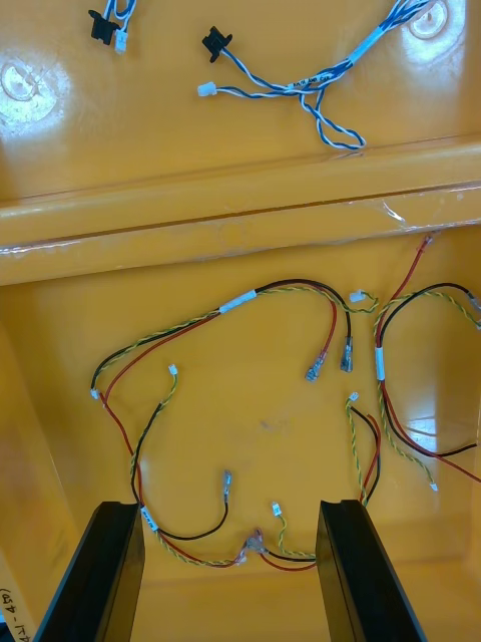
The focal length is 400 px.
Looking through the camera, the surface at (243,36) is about 7.6 in away.
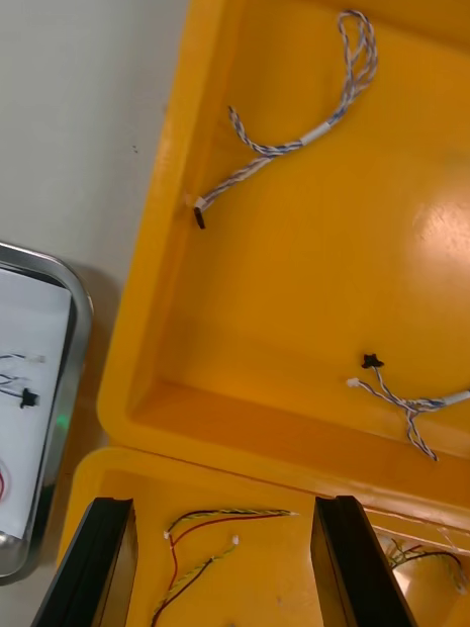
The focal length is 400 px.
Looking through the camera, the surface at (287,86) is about 10.1 in away.
